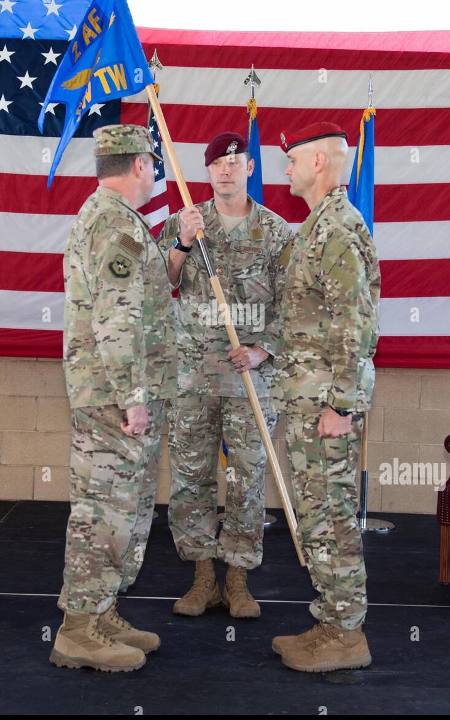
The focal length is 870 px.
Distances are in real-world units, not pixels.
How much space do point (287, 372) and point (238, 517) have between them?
0.77 meters

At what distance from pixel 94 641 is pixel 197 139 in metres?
3.14

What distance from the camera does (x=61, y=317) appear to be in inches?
195

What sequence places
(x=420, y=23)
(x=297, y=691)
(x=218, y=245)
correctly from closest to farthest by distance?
(x=297, y=691), (x=218, y=245), (x=420, y=23)

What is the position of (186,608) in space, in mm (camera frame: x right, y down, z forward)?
(-134, 877, 3092)

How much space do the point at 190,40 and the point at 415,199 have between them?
156cm

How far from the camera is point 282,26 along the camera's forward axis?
4.91 m

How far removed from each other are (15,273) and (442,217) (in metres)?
2.43

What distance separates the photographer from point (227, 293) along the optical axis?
3164 millimetres

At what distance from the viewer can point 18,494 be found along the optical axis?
522 cm

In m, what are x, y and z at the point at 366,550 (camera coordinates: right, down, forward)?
(0.69, 0.93, 4.25)

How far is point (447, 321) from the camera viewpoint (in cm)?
494

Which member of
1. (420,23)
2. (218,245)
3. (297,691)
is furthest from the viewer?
(420,23)

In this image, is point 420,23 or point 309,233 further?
point 420,23

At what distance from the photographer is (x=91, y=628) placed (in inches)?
100

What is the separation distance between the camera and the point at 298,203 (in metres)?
4.91

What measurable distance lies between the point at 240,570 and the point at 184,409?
0.62 metres

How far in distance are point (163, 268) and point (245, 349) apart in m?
0.52

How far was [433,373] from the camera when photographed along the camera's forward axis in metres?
5.13

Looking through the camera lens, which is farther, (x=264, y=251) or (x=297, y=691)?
(x=264, y=251)

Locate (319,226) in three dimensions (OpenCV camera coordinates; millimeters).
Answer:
(272, -384, 2495)

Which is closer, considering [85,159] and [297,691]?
[297,691]

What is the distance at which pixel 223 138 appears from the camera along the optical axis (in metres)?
3.04
